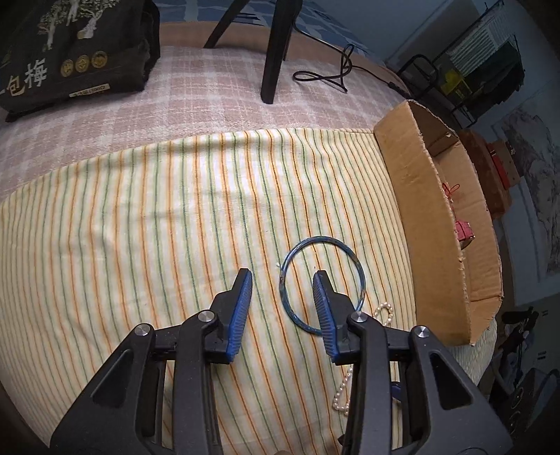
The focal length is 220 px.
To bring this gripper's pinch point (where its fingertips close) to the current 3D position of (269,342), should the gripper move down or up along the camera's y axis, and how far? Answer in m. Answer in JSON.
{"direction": "down", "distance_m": 0.041}

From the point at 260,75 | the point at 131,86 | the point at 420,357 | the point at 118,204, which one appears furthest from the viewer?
the point at 260,75

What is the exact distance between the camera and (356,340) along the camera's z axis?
68 mm

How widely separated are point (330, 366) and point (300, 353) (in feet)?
0.091

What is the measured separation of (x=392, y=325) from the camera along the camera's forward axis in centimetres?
15.2

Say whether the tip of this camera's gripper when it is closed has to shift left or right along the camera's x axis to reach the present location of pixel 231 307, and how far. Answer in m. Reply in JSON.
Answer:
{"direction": "left", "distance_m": 0.021}

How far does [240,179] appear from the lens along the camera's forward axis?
0.146 meters

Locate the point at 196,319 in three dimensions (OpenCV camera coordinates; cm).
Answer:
(-3.3, 3.9, 7.5)

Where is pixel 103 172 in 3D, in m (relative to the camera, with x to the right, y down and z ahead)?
(-0.122, -0.033, 0.109)

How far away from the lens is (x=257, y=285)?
128 millimetres

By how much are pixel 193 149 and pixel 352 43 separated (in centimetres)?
63.0

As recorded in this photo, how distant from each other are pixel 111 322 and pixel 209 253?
7.8cm

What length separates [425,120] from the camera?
8.42 inches

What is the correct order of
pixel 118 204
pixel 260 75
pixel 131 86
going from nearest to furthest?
1. pixel 118 204
2. pixel 131 86
3. pixel 260 75

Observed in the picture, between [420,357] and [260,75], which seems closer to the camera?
[420,357]

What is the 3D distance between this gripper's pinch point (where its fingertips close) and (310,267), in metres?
0.025

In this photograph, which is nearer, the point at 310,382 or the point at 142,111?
the point at 310,382

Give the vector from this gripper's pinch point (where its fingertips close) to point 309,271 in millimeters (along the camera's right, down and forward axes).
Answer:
(20, 0, 13)

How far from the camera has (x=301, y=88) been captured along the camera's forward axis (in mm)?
219

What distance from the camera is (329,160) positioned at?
18.3 cm

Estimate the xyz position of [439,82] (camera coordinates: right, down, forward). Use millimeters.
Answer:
(1402, -1214, 1212)

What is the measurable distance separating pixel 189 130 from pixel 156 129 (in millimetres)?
27

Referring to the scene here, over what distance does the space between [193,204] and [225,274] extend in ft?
0.156

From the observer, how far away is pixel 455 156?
0.249m

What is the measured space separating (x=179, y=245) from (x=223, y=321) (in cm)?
6.0

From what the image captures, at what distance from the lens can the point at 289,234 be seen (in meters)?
0.147
